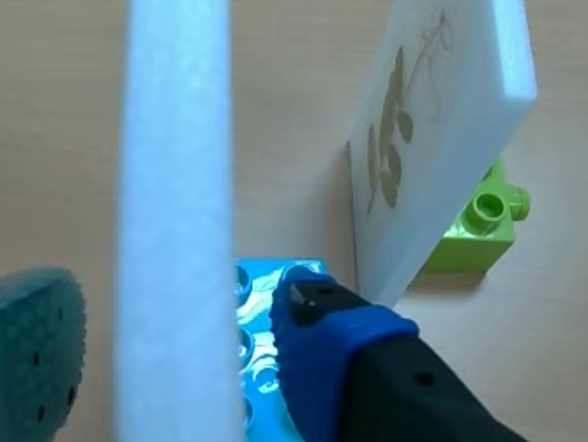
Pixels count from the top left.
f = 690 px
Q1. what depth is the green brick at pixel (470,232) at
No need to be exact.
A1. 193 mm

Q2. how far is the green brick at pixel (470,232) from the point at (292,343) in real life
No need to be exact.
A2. 95 mm

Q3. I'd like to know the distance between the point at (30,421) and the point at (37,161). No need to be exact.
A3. 125 mm

